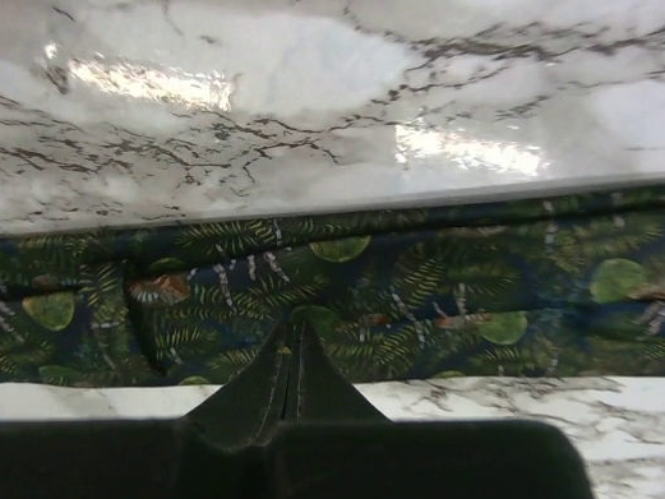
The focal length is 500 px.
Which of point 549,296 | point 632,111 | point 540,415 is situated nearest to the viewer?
point 632,111

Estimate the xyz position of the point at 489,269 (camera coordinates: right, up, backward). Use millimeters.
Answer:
(46, -6, -148)

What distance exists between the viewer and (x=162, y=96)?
0.125 metres

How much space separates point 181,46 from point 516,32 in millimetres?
78

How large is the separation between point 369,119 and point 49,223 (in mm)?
99

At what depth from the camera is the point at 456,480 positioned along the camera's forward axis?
0.101 ft

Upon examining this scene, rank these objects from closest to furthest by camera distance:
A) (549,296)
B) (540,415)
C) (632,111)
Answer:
(632,111) → (549,296) → (540,415)

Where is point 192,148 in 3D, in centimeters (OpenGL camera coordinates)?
(-3.8, 2.7, -13.3)

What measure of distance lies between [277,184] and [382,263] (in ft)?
0.125

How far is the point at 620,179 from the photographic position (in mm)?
138

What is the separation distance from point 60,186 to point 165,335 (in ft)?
0.181

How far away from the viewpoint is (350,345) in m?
0.164

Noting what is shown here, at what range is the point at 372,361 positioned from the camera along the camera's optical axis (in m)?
0.167

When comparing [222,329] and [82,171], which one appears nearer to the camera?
[82,171]

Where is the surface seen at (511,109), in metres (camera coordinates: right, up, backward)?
(0.045, 0.035, -0.128)

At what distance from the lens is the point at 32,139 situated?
0.131 m

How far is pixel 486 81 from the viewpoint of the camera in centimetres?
12.4

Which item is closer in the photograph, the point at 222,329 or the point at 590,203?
the point at 590,203

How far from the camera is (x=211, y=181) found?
139 mm

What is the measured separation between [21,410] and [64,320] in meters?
0.075

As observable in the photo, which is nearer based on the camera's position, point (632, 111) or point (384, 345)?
point (632, 111)

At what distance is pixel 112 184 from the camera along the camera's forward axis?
0.457 ft

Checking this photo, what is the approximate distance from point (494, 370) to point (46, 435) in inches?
6.23
